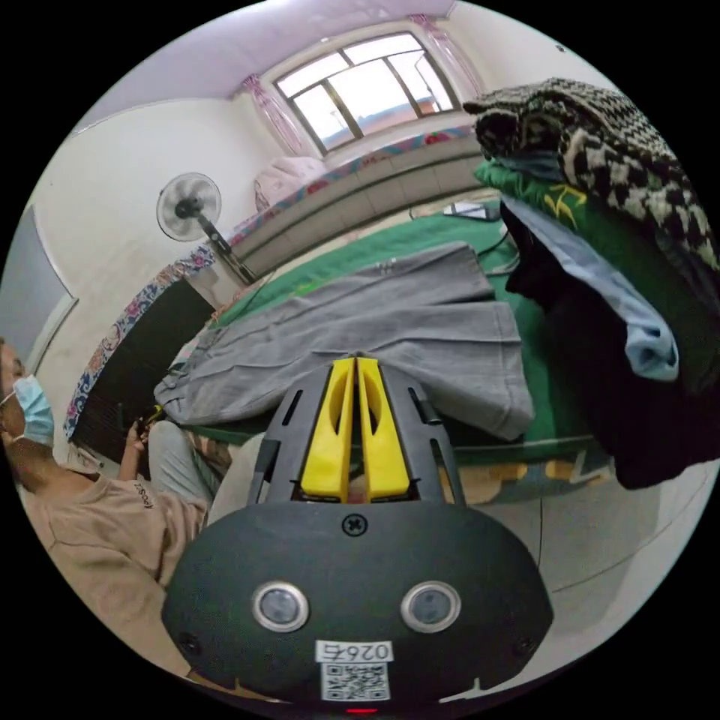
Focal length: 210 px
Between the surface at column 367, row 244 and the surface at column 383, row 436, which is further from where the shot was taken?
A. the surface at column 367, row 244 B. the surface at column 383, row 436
A
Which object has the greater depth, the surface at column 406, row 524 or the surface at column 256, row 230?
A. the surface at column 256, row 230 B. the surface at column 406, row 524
A
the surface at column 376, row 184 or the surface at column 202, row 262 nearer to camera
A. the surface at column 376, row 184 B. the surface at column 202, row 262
A
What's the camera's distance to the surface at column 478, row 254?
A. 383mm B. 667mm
A
